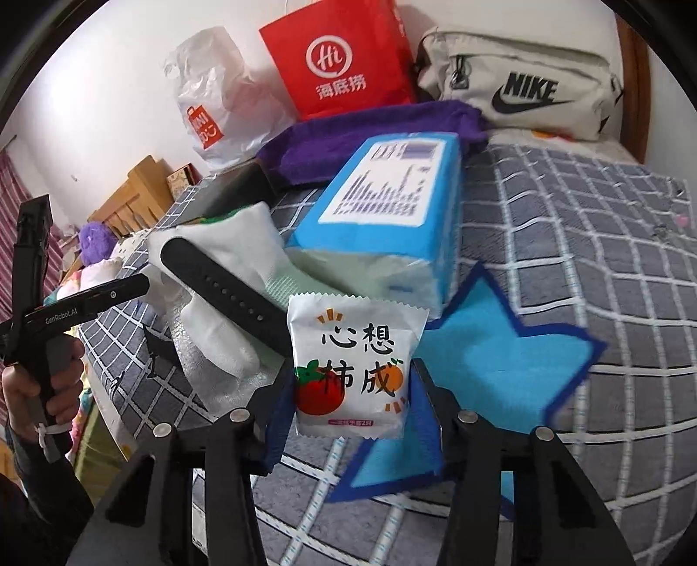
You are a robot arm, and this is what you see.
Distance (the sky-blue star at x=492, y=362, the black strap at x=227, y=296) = 15 centimetres
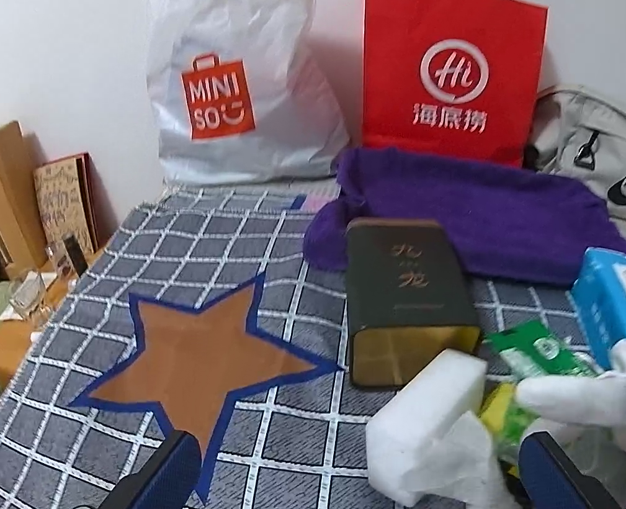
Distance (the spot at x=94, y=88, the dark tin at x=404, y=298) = 71 centimetres
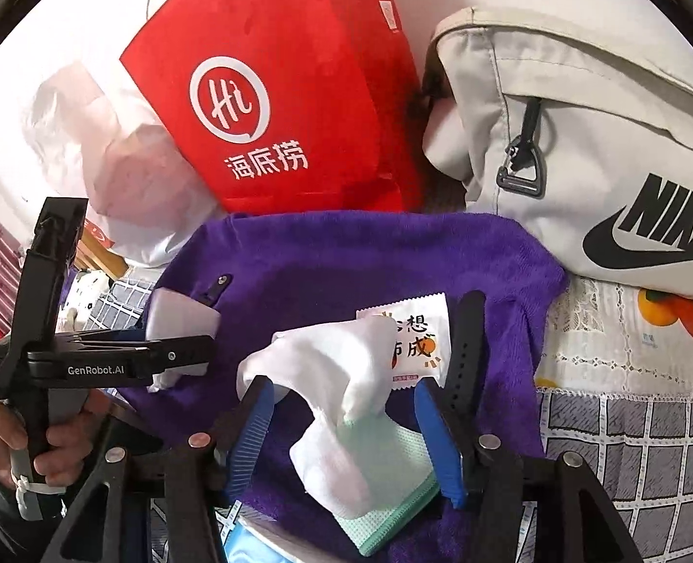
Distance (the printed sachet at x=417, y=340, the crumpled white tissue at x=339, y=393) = 7 centimetres
